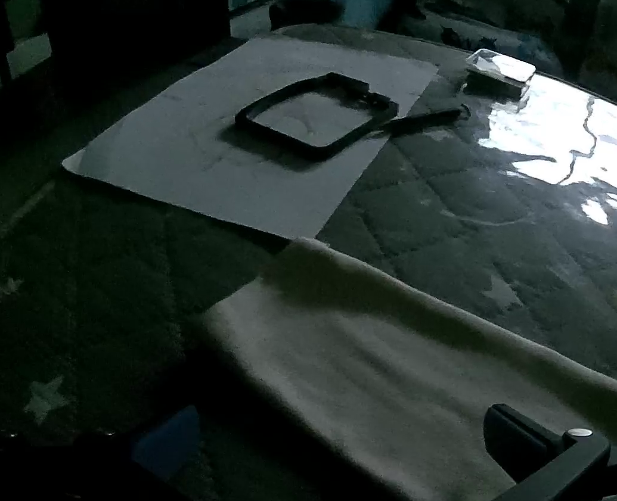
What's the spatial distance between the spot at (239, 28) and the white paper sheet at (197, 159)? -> About 292.2 cm apart.
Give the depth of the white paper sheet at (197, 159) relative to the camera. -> It's roughly 29.7 cm from the lens.
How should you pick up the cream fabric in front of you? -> Pinch an edge and lift gently.
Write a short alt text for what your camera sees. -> Dimly lit table with paper, dark frame and cloth
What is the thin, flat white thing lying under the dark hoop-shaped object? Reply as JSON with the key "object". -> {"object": "sheet of paper"}
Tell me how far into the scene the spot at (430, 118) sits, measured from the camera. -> That's 33.0 cm.
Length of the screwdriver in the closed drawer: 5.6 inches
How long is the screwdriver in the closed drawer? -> 5.6 inches
